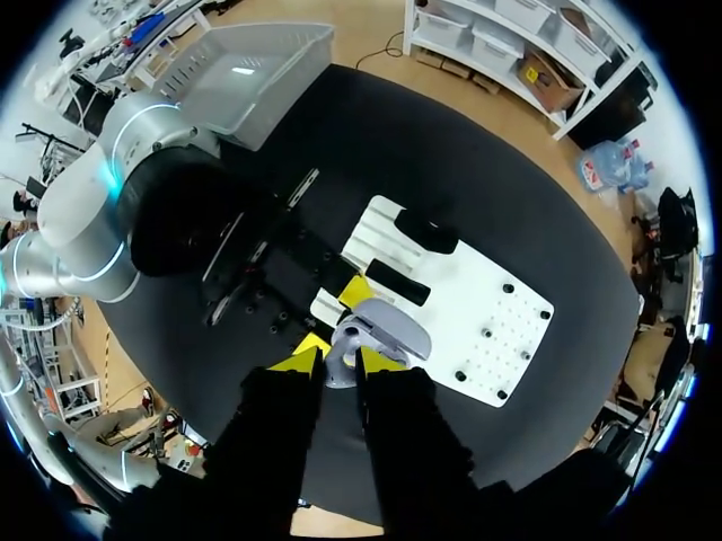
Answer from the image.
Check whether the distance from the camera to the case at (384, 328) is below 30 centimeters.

Yep

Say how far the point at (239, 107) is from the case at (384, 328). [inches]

16.5 inches

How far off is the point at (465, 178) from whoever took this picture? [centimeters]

26.7 centimeters

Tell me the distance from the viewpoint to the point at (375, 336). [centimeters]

12.4 centimeters

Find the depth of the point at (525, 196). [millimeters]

255 millimeters

